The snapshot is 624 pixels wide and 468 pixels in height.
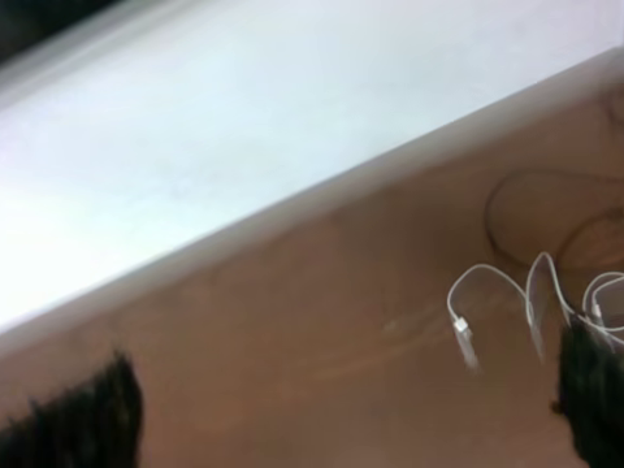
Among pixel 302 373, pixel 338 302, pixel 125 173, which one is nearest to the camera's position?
pixel 302 373

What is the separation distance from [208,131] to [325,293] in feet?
0.983

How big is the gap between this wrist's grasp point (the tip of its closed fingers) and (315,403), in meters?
0.493

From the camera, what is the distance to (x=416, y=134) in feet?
2.404

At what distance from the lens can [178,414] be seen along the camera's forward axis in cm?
62.0

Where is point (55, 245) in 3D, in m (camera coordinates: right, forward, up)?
(-0.433, 0.734, -0.019)

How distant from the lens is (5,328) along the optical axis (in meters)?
0.864

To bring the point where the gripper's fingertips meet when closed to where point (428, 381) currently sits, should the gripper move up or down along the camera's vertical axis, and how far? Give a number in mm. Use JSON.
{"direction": "down", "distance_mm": 147}

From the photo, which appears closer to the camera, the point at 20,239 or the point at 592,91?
the point at 592,91

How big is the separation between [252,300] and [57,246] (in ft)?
1.156

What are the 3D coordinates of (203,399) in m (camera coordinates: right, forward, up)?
(-0.155, 0.618, -0.239)

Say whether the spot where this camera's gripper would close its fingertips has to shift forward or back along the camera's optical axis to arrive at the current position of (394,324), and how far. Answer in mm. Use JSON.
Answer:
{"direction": "forward", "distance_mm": 473}

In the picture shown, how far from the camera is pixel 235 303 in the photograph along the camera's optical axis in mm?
692

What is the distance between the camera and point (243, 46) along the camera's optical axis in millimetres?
564

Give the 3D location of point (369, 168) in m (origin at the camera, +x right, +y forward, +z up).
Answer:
(0.104, 0.748, 0.117)

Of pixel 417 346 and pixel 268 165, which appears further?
pixel 268 165

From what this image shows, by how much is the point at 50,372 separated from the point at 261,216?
46.3 centimetres

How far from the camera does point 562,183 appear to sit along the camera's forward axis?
58.6 cm

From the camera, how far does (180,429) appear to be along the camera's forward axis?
60.6cm

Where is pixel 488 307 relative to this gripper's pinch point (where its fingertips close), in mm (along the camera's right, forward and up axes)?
(222, 436, -60)

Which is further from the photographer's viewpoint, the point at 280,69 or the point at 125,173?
the point at 125,173

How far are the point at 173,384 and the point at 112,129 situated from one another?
1.263 feet

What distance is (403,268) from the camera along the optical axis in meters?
0.609

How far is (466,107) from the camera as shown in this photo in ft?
2.340

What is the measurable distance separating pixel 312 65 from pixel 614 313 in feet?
1.648

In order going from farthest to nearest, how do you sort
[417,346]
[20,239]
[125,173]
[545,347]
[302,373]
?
[20,239] > [125,173] > [302,373] > [417,346] > [545,347]

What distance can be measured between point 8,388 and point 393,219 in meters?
0.747
